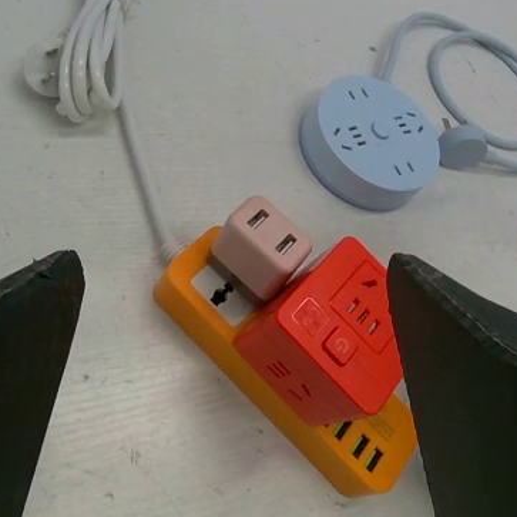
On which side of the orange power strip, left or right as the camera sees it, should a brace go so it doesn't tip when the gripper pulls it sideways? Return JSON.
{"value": "left"}

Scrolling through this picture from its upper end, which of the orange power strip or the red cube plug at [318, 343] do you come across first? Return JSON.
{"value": "the red cube plug"}

